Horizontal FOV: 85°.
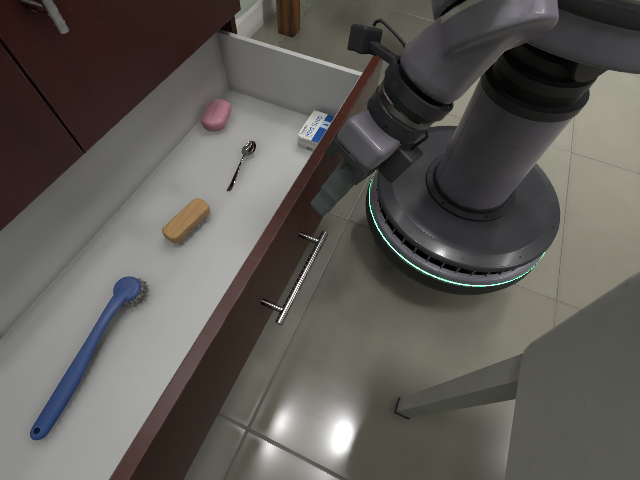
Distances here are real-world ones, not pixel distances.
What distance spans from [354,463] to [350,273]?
17.36 inches

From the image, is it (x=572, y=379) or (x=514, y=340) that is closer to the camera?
(x=572, y=379)

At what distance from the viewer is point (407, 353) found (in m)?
0.863

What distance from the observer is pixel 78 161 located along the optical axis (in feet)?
1.828

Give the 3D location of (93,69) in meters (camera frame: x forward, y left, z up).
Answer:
(0.480, 0.309, 0.232)

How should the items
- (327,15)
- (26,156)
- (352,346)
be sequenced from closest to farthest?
(26,156) < (352,346) < (327,15)

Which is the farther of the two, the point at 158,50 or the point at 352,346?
the point at 352,346

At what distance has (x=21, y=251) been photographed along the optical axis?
52.5cm

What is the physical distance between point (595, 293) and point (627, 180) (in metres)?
0.492

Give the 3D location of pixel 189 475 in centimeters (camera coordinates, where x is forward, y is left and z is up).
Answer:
(72.2, 26.8, -48.3)

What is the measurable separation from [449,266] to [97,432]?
669 mm

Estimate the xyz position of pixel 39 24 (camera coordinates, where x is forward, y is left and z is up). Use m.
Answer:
(0.400, 0.319, 0.245)

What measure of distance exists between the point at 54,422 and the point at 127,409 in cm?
9.3

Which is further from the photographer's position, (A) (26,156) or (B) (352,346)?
(B) (352,346)

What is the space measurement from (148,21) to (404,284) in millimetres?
789

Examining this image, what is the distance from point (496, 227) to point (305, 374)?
1.764ft

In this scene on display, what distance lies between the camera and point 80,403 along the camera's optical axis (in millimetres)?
506

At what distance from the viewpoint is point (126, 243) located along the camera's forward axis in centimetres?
64.0

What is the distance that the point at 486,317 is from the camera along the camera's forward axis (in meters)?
0.918

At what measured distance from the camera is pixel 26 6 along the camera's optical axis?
1.235 feet

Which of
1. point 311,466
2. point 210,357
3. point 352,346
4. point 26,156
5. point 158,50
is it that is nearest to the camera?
point 210,357

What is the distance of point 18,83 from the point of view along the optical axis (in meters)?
0.403

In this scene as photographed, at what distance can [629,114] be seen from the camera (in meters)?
1.352
